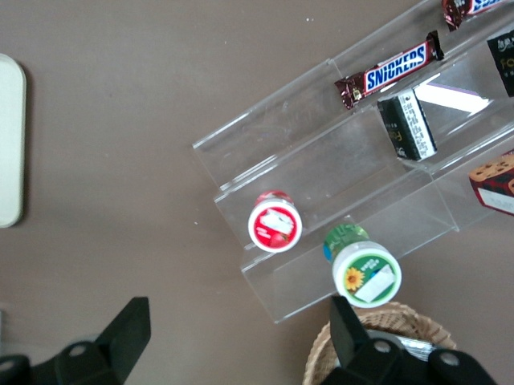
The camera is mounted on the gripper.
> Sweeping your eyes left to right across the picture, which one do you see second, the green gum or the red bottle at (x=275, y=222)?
The green gum.
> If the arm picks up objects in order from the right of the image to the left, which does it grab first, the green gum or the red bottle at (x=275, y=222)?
The green gum.
